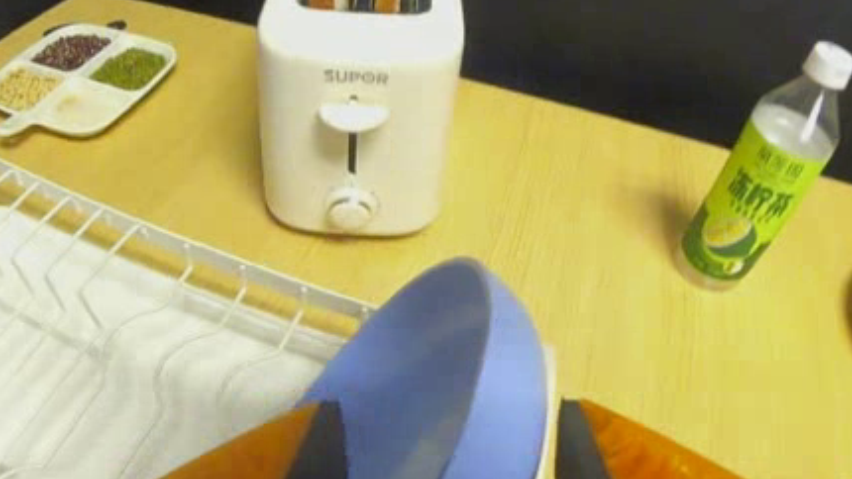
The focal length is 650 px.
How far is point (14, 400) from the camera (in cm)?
27.7
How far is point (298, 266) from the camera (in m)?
0.42
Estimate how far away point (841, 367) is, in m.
0.40
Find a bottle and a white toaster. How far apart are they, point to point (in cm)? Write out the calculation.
Bottle: pixel (793, 135), depth ≈ 37.4 cm
White toaster: pixel (361, 66), depth ≈ 35.4 cm
Gap across the image ≈ 26.7 cm
Depth gap = 37.4 − 35.4 = 2.0 cm
Distance = √(gap across the image² + depth gap²) = √(26.7² + 2.0²) = 26.8 cm
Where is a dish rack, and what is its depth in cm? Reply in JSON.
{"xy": [8, 347], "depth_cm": 30.2}
